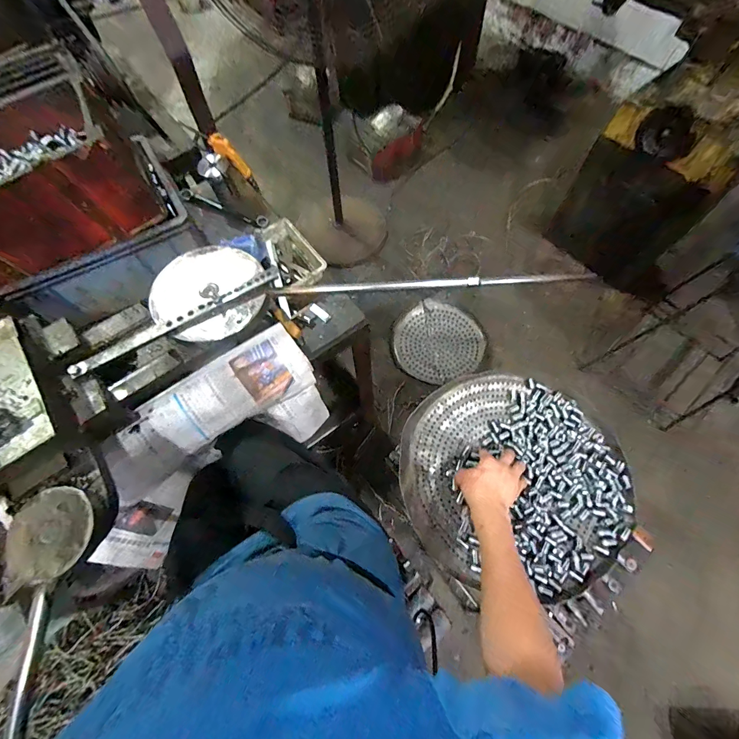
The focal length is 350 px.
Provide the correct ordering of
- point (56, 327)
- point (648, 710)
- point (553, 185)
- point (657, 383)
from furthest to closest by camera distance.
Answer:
point (553, 185) > point (657, 383) > point (648, 710) > point (56, 327)

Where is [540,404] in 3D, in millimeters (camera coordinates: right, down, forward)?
(329, 68, 676)

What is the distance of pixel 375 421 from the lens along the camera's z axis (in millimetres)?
1352

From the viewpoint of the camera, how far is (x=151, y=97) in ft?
3.472

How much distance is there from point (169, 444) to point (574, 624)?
72.9 centimetres

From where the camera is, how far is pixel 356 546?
531mm

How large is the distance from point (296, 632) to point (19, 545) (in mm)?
391

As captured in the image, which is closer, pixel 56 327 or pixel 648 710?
pixel 56 327

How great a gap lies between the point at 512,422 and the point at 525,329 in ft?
3.353

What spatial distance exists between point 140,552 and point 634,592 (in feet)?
6.422

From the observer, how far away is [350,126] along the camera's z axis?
1.794m

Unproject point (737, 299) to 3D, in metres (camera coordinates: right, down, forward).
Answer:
(1.371, -0.261, 1.308)

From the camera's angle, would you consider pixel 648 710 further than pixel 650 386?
No

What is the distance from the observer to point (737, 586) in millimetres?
1205

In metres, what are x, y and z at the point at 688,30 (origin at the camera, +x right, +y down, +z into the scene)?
(0.938, -0.997, 1.033)

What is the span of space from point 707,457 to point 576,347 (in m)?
0.688

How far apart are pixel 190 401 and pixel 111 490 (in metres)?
0.186

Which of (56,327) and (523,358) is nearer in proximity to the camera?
(56,327)

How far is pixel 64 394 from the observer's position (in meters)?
0.510

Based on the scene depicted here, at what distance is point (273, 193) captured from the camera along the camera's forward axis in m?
2.038

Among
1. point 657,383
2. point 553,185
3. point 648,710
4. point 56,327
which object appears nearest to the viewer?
point 56,327

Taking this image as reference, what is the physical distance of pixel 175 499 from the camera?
0.764 metres

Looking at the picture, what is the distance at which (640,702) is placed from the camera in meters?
1.087
